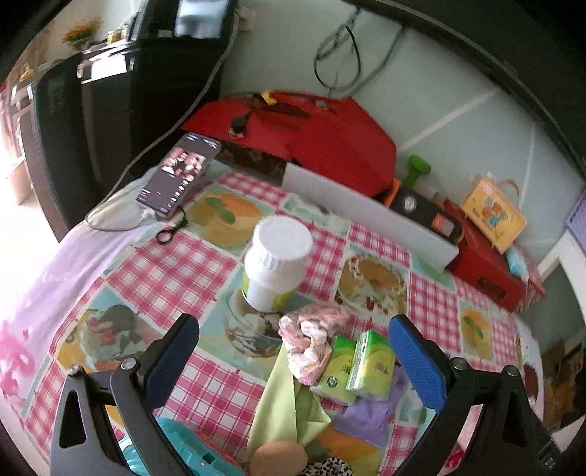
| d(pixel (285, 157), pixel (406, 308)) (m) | 0.355 |
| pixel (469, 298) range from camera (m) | 0.341 |
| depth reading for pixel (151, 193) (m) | 0.288 |
